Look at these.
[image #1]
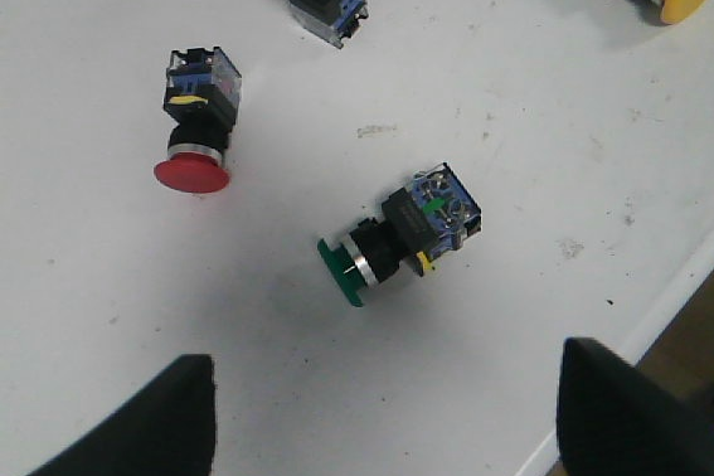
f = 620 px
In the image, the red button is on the left.
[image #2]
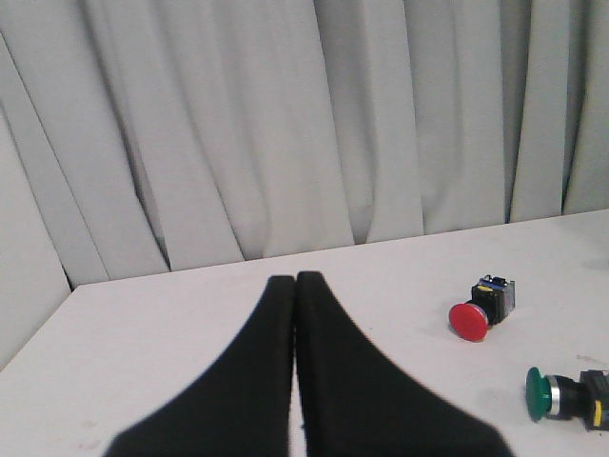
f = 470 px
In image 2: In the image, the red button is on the right.
